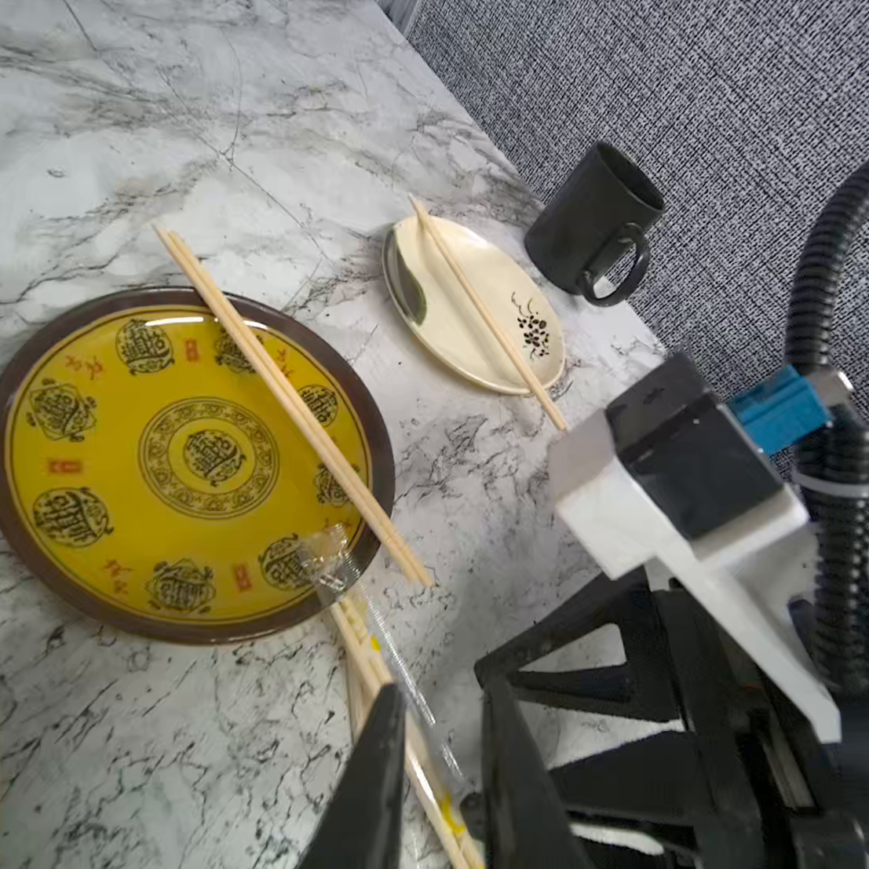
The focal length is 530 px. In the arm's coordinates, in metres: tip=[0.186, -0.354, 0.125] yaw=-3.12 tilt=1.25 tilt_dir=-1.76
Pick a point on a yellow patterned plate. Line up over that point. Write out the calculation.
Yellow patterned plate: pixel (162, 491)
Going straight down, the gripper lands at: (250, 790)
Error right in the picture ≈ -0.053 m
Error up in the picture ≈ 0.084 m
Picture right, in the arm's axes = (cos(yaw), sin(yaw)) = (cos(-3.12), sin(-3.12)) = (-1.000, -0.022)
Picture up, in the arm's axes = (-sin(yaw), cos(yaw)) = (0.022, -1.000)
Move = error right × picture right + error up × picture up = -0.053 × (-1.000, -0.022) + 0.084 × (0.022, -1.000) = (0.055, -0.083) m
Goal = tip + move = (0.186, -0.354) + (0.055, -0.083) = (0.241, -0.437) m
Length of the move = √(0.055² + (-0.083)²) = 0.100 m
Already lined up (within 0.02 m)? 0.100 ≥ 0.02, so no
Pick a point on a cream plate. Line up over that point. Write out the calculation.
Cream plate: pixel (435, 308)
Going straight down, the gripper lands at: (250, 790)
Error right in the picture ≈ 0.064 m
Error up in the picture ≈ 0.253 m
Picture right, in the arm's axes = (cos(yaw), sin(yaw)) = (cos(-3.12), sin(-3.12)) = (-1.000, -0.022)
Picture up, in the arm's axes = (-sin(yaw), cos(yaw)) = (0.022, -1.000)
Move = error right × picture right + error up × picture up = 0.064 × (-1.000, -0.022) + 0.253 × (0.022, -1.000) = (-0.058, -0.254) m
Goal = tip + move = (0.186, -0.354) + (-0.058, -0.254) = (0.128, -0.608) m
Length of the move = √((-0.058)² + (-0.254)²) = 0.261 m
Already lined up (within 0.02 m)? 0.261 ≥ 0.02, so no
